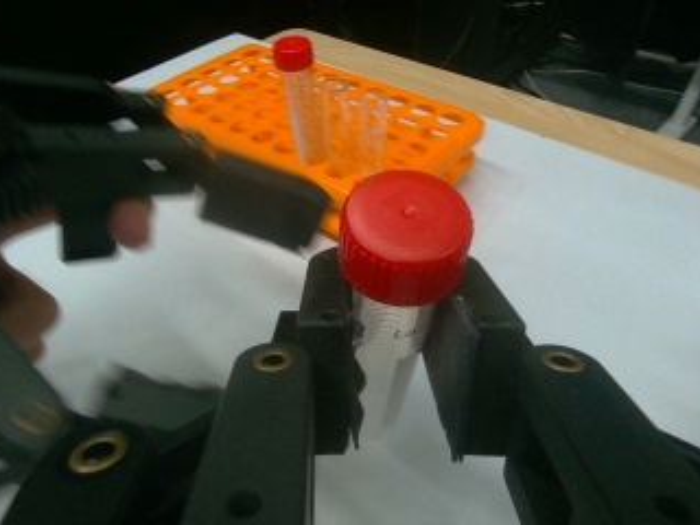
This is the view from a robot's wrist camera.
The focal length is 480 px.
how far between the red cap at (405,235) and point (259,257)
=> 24 cm
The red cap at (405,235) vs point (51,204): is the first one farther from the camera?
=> nope
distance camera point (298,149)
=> 29 cm
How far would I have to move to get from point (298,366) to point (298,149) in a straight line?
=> 24 cm
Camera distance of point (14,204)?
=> 12 cm
